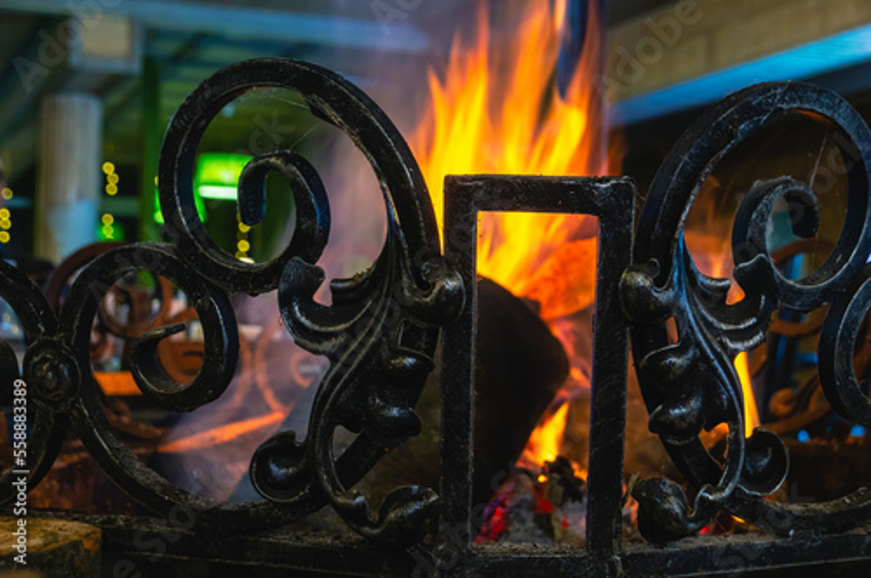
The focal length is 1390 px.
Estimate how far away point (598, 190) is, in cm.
101.7
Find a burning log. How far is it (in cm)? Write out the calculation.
Position in the image: (509, 382)
Endpoints: (485, 502), (519, 300)
Apparent span = sqrt((519 - 485)^2 + (502 - 300)^2) = 205 px
Physical span ≈ 19.1 cm
Depth = focal length * physical span / apparent span = 1390 * 19.1 / 205 = 129.5 cm
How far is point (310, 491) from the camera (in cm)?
103.4
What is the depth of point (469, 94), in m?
1.67
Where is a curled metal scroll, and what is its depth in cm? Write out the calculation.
Position in the image: (361, 307)
Endpoints: (267, 60), (396, 540)
Apparent span = sqrt((396 - 267)^2 + (540 - 60)^2) = 497 px
Physical span ≈ 36.7 cm
Depth = focal length * physical span / apparent span = 1390 * 36.7 / 497 = 102.6 cm
